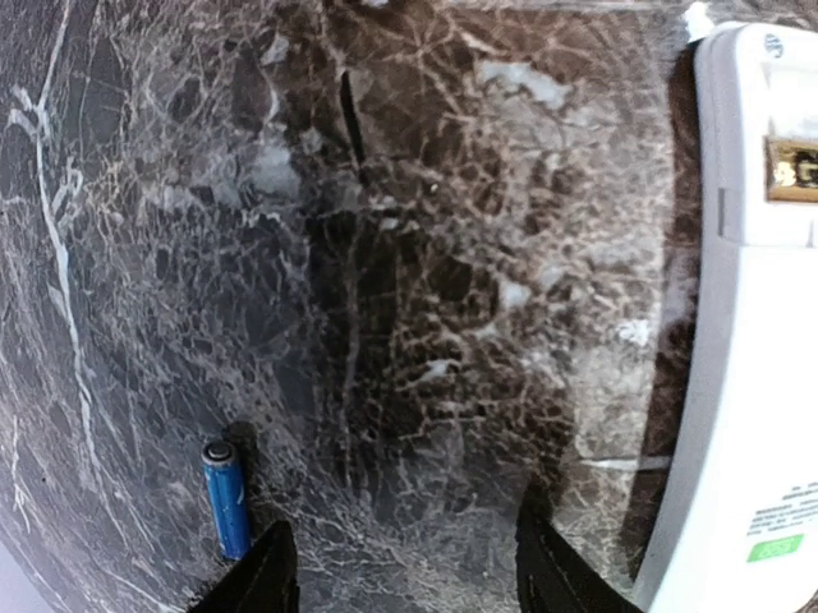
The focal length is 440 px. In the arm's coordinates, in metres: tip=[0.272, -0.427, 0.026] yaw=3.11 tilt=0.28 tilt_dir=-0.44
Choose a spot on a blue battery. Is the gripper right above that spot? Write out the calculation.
Blue battery: at (223, 469)
Going straight down, the gripper lands at: (417, 514)
Gap right in the image ≈ -0.051 m
Gap up in the image ≈ 0.008 m
Image right, in the arm's axes = (cos(yaw), sin(yaw)) = (cos(3.11), sin(3.11)) = (-1.000, 0.032)
Image up, in the arm's axes = (-sin(yaw), cos(yaw)) = (-0.032, -1.000)
Move = gap right × image right + gap up × image up = -0.051 × (-1.000, 0.032) + 0.008 × (-0.032, -1.000) = (0.051, -0.010) m
New position = tip + move = (0.272, -0.427) + (0.051, -0.010) = (0.323, -0.437) m
Length of the move = √(0.051² + (-0.010)²) = 0.052 m
Lined up (within 0.02 m)? 0.052 ≥ 0.02, so no
